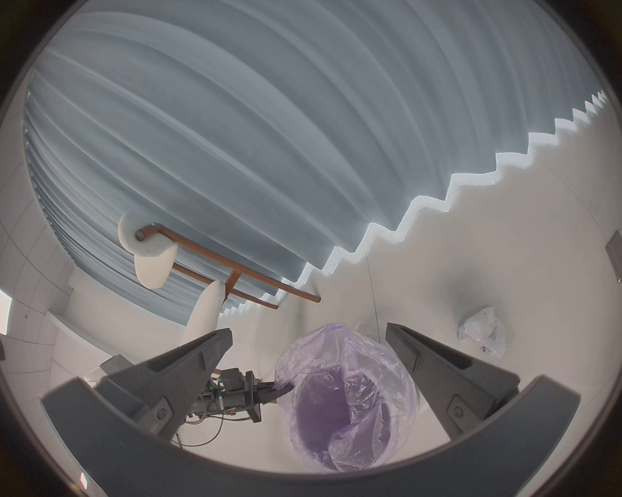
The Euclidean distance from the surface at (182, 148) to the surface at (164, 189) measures 21.5 cm.
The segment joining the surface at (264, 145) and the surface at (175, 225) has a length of 52.5 cm.
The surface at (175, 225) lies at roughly 60.5 cm from the camera.
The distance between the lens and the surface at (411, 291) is 47.0 cm.
